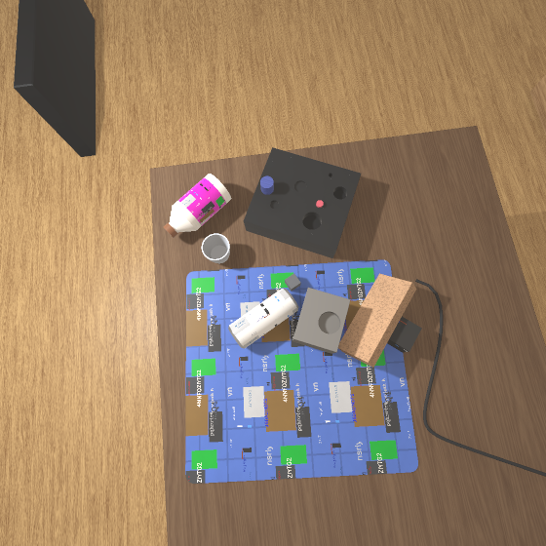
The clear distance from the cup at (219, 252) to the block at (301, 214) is 1.9 inches.
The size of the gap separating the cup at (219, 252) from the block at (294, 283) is 4.8 inches.
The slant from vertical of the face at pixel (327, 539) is 90°.
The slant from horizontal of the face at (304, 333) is 0°.
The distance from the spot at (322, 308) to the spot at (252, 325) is 5.2 inches.
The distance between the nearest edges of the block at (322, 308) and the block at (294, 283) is 0.9 inches.
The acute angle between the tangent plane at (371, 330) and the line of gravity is 50°.
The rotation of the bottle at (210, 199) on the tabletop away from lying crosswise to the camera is 45°.
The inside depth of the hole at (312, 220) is 0.7 inches.
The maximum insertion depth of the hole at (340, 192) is 0.6 inches.
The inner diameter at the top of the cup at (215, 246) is 2.0 inches.
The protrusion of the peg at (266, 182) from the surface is 1.1 inches.
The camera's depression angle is 75°.
